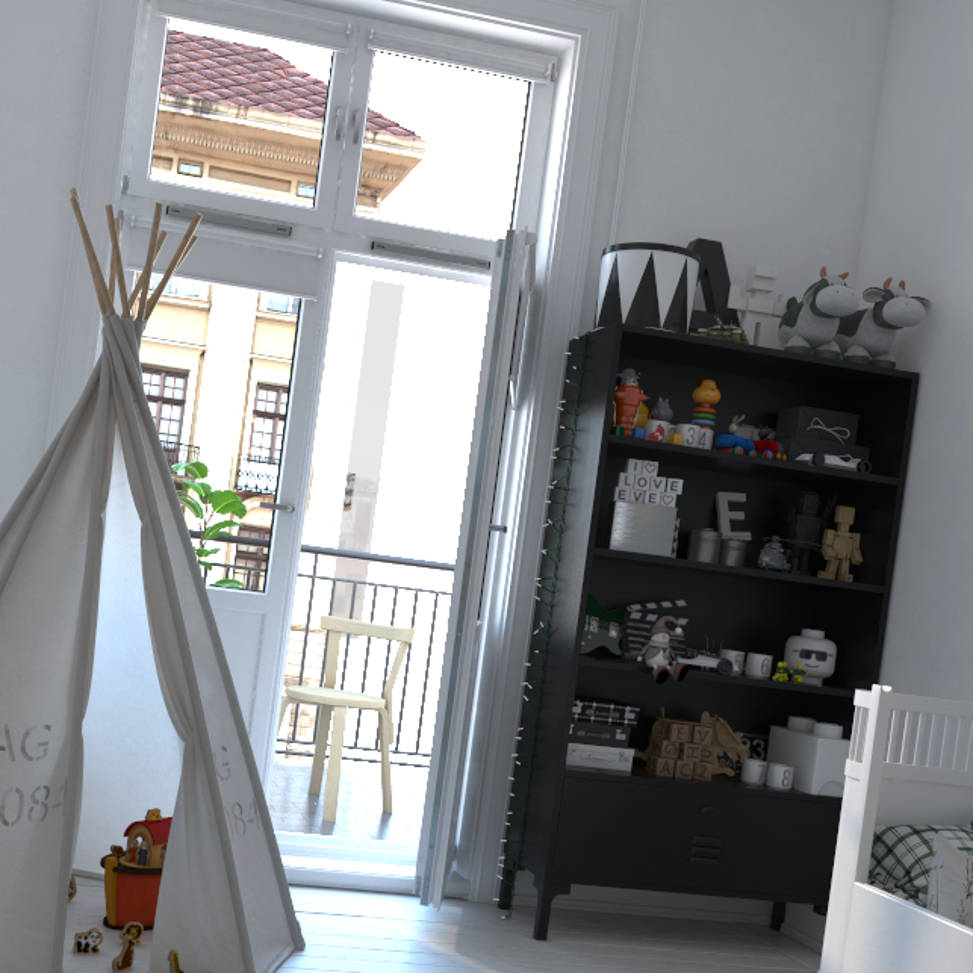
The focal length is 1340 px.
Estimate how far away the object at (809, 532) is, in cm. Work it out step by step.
Endpoints: (815, 491), (798, 574)
Actual size ≈ 24.7 cm
Size in the image = √((815 − 798)² + (574 − 491)²) = 85 px
Depth = focal length × actual size / size in the image = 1340 × 24.7 / 85 = 389.4 cm
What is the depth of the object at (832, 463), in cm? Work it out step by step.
Endpoints: (796, 456), (870, 465)
Actual size ≈ 21.2 cm
Size in the image = √((870 − 796)² + (465 − 456)²) = 75 px
Depth = focal length × actual size / size in the image = 1340 × 21.2 / 75 = 378.8 cm
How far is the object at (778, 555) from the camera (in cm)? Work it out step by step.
Endpoints: (722, 555), (853, 555)
Actual size ≈ 37.7 cm
Size in the image = 853 − 722 = 131 px
Depth = focal length × actual size / size in the image = 1340 × 37.7 / 131 = 385.6 cm
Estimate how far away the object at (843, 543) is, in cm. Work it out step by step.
Endpoints: (847, 505), (839, 581)
Actual size ≈ 21.9 cm
Size in the image = √((847 − 839)² + (581 − 505)²) = 76 px
Depth = focal length × actual size / size in the image = 1340 × 21.9 / 76 = 386.1 cm
